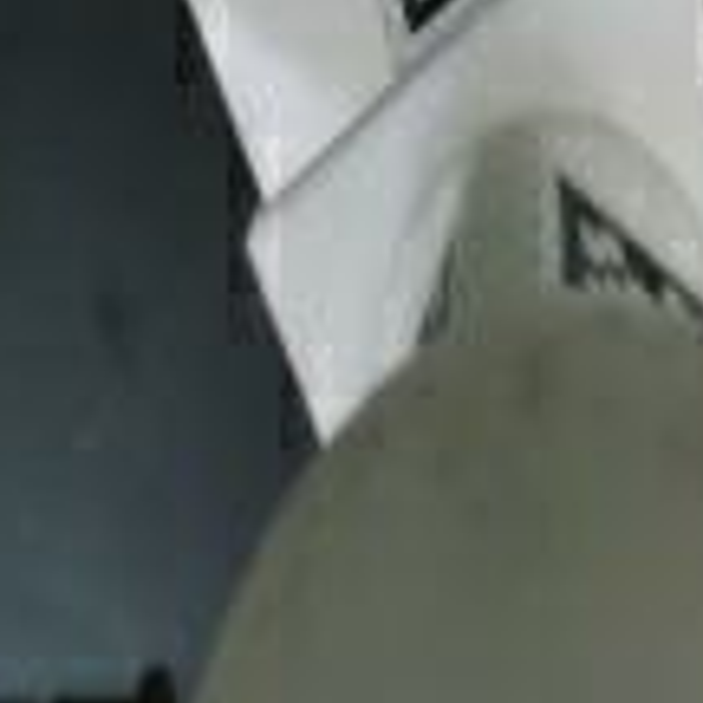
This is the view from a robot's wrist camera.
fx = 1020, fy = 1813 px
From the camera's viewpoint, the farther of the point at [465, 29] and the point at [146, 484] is the point at [146, 484].
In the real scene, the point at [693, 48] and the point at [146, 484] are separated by thirteen centimetres, point to point.
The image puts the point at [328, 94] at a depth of seventeen centimetres.
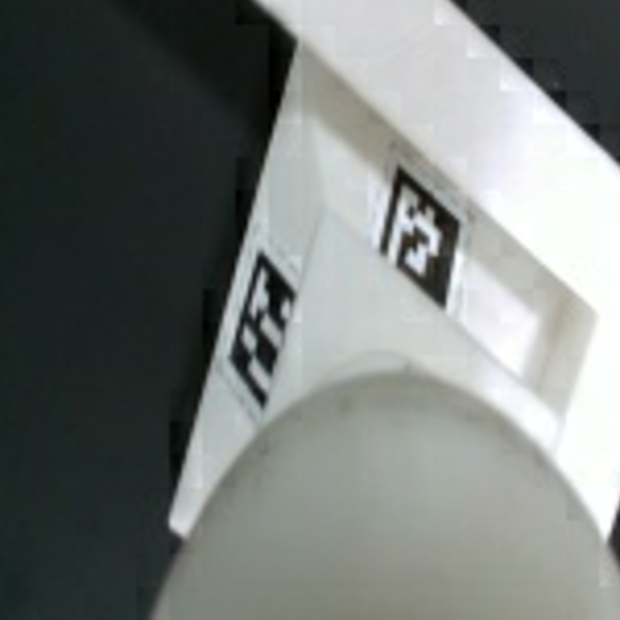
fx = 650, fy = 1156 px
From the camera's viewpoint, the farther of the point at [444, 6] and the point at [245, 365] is the point at [245, 365].
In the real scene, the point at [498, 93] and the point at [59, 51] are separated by twelve centimetres, point to point.
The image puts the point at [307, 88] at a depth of eighteen centimetres.
